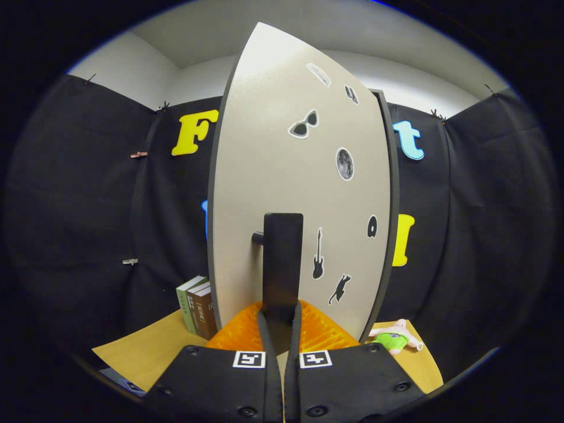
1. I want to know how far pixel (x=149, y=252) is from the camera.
85.7 centimetres.
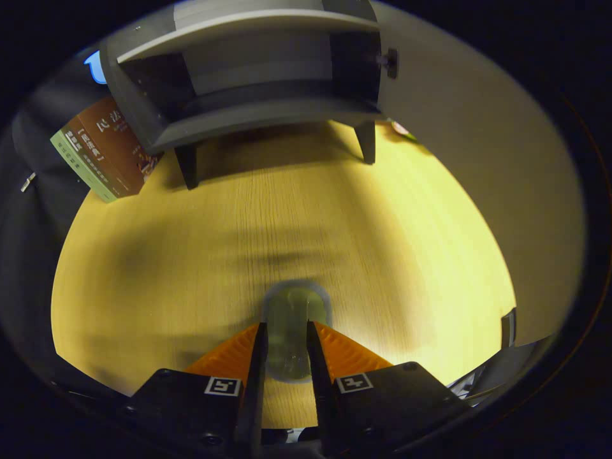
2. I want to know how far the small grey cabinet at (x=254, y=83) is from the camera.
36.1 centimetres.
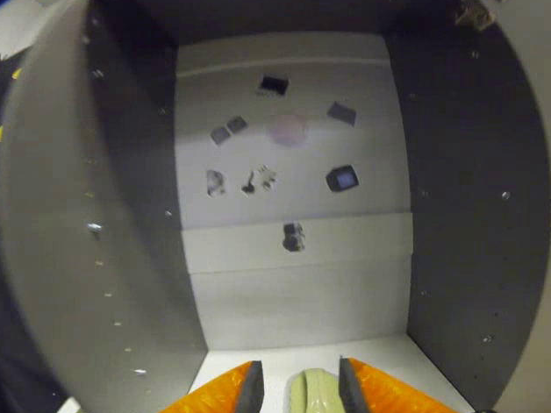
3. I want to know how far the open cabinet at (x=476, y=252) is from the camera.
24.3 centimetres.
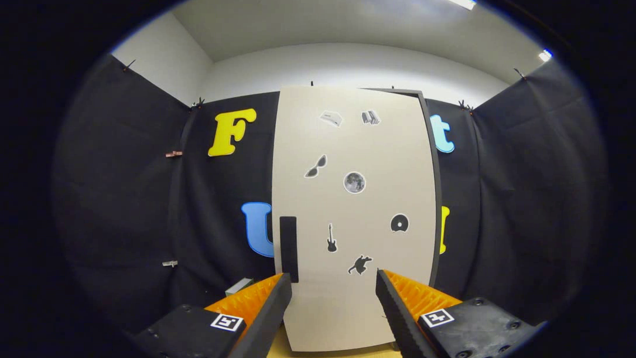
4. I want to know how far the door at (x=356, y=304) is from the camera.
31.0 centimetres.
